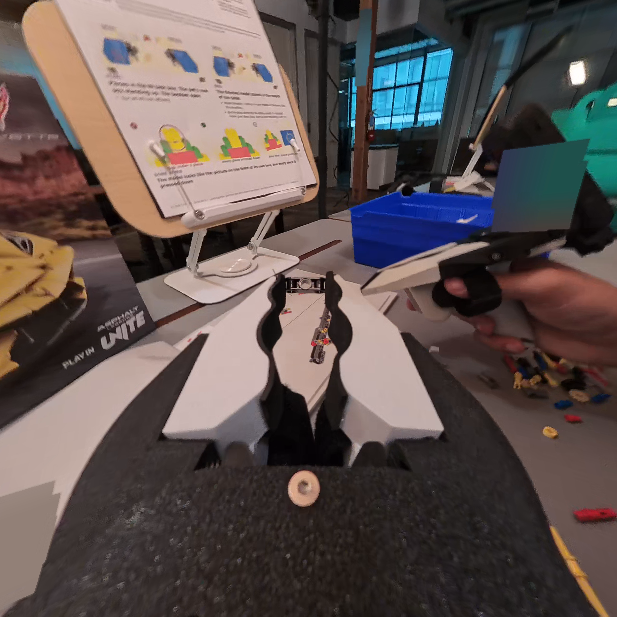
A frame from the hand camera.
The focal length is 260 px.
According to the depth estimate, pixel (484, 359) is 28 cm from the camera.
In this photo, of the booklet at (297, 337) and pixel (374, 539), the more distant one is the booklet at (297, 337).
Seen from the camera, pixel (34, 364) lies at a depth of 24 cm.
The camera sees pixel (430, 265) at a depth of 20 cm.
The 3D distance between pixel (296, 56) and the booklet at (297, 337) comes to 562 cm.
